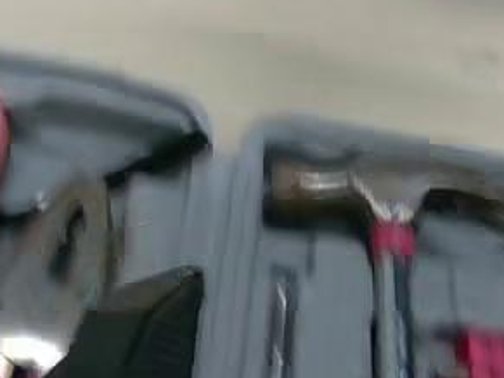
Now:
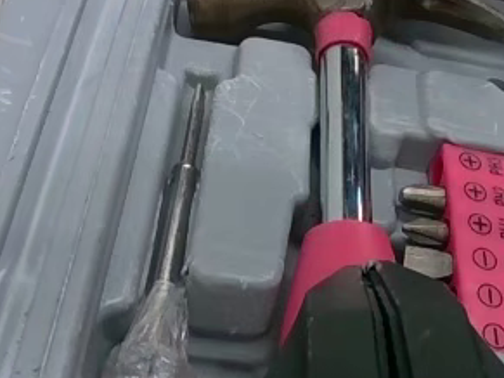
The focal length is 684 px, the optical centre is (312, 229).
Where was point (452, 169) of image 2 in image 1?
[475, 353]
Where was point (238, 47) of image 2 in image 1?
[310, 242]
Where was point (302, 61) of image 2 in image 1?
[361, 257]
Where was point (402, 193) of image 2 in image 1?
[437, 373]
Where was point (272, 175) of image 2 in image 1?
[344, 365]
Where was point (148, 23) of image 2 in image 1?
[246, 236]
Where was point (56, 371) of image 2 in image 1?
out of view
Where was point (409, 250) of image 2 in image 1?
out of view
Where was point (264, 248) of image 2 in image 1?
out of view
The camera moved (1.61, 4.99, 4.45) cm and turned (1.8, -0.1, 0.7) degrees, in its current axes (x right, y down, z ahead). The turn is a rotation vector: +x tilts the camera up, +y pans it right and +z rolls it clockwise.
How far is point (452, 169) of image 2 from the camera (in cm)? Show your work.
Same point in image 1: (475, 353)
Lens distortion: small
Without the rotation = (475, 353) rotated by (-1.8, 0.1, -0.7) degrees = (479, 373)
Shift in y = 373 - 169 = 204 px
Pixels from centre = 373 - 229 = 144 px
Depth = (focal length * move down - pixels from centre * move ahead) / shift = (684 * 4.99 - 144 * 4.45) / 204 = (3413.16 - 640.8) / 204 = 2772.36 / 204 = 13.6 cm
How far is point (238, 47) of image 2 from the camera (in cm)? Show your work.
Same point in image 1: (310, 242)
Lens distortion: small
Without the rotation = (310, 242) rotated by (-1.8, 0.1, -0.7) degrees = (311, 264)
Shift in y = 264 - 47 = 217 px
Pixels from centre = 264 - 229 = 35 px
Depth = (focal length * move down - pixels from centre * move ahead) / shift = (684 * 4.99 - 35 * 4.45) / 217 = (3413.16 - 155.75) / 217 = 3257.41 / 217 = 15.0 cm
